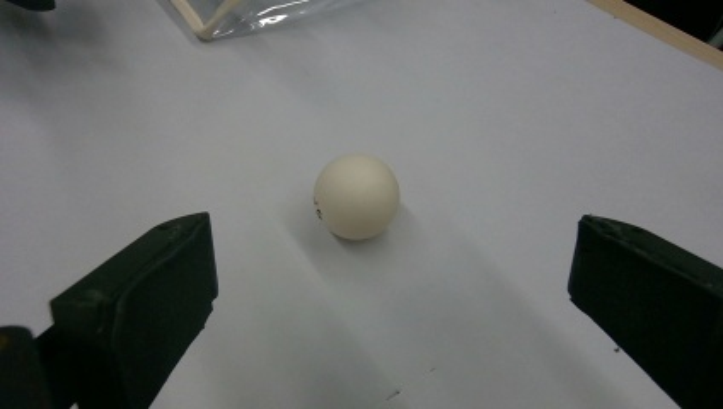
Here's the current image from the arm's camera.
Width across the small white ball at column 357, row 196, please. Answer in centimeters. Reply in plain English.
To grasp the small white ball at column 357, row 196, the gripper must open about 3.8 cm.
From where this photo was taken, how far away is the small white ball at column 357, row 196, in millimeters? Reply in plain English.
The small white ball at column 357, row 196 lies at roughly 159 mm from the camera.
